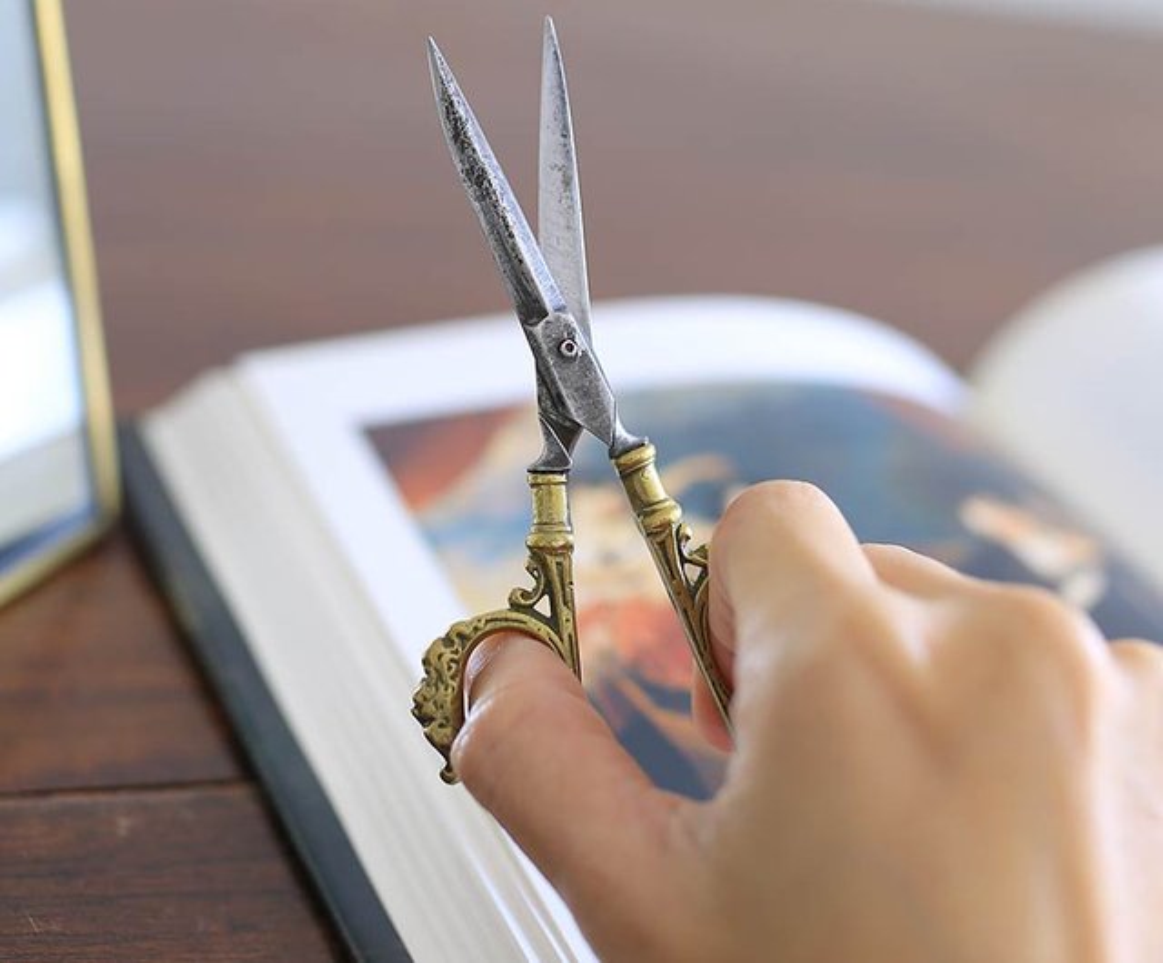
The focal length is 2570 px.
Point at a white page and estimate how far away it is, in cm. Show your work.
Location: (502, 375)
Edge pixels: (300, 478), (911, 342)
Size in pixels = sqrt((911 - 300)^2 + (478 - 342)^2) = 626 px
Actual size ≈ 13.5 cm
Depth = focal length * actual size / size in pixels = 2570 * 13.5 / 626 = 55.4 cm
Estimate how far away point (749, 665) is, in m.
0.343
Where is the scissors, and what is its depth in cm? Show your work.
Location: (560, 411)
Edge pixels: (549, 19), (576, 673)
Size in pixels = sqrt((576 - 549)^2 + (673 - 19)^2) = 655 px
Actual size ≈ 9.8 cm
Depth = focal length * actual size / size in pixels = 2570 * 9.8 / 655 = 38.5 cm
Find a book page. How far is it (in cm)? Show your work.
Location: (486, 380)
Edge pixels: (333, 533), (944, 369)
Size in pixels = sqrt((944 - 333)^2 + (533 - 369)^2) = 633 px
Actual size ≈ 13.2 cm
Depth = focal length * actual size / size in pixels = 2570 * 13.2 / 633 = 53.6 cm
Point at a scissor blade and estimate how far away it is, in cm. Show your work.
Location: (560, 184)
Edge pixels: (546, 20), (589, 340)
Size in pixels = sqrt((589 - 546)^2 + (340 - 20)^2) = 323 px
Actual size ≈ 5.1 cm
Depth = focal length * actual size / size in pixels = 2570 * 5.1 / 323 = 40.6 cm
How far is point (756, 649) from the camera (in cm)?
34.3
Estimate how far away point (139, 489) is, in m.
0.529
